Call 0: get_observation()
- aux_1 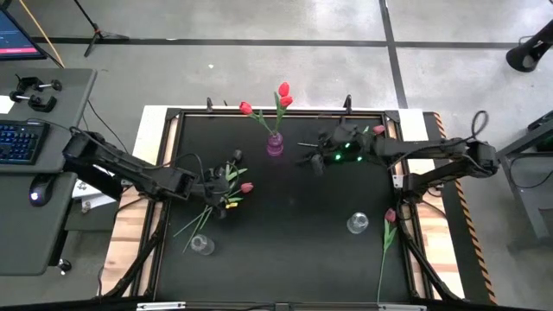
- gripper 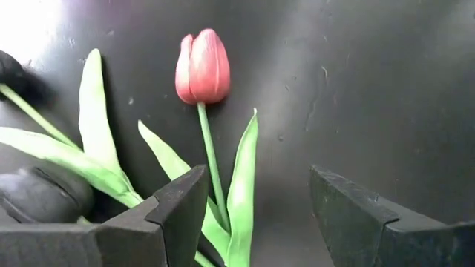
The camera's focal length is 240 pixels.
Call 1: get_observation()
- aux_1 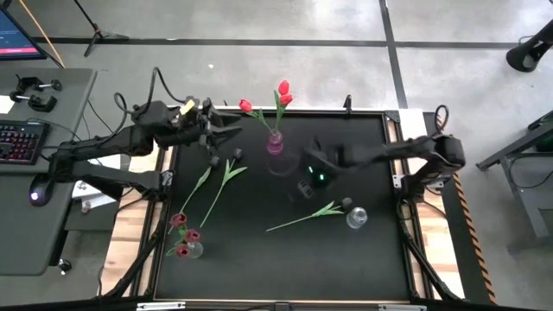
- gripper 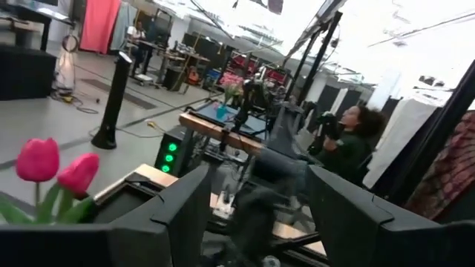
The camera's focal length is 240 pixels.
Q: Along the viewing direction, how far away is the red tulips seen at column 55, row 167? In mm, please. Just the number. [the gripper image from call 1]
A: 264
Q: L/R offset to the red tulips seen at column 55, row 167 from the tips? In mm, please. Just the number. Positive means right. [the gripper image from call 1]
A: -215
